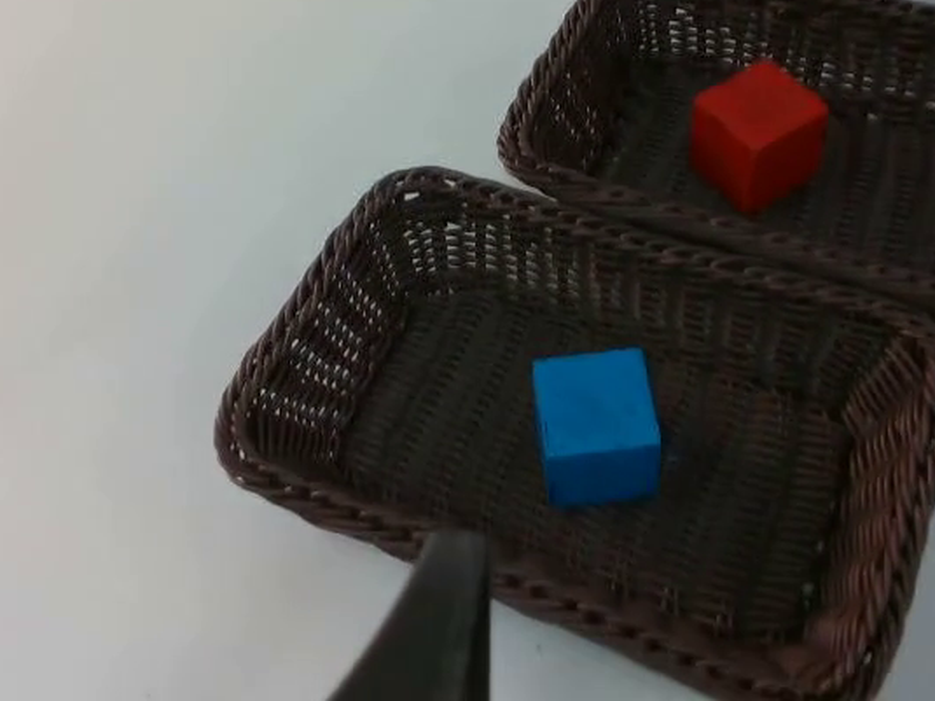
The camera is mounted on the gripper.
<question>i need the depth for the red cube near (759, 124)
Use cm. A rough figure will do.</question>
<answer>roughly 53 cm</answer>
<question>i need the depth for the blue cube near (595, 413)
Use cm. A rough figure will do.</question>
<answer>roughly 45 cm</answer>
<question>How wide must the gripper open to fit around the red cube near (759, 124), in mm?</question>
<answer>roughly 73 mm</answer>
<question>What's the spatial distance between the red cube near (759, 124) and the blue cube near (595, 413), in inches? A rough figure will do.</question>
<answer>roughly 7 in</answer>
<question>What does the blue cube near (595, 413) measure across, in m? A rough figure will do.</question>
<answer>roughly 0.05 m</answer>
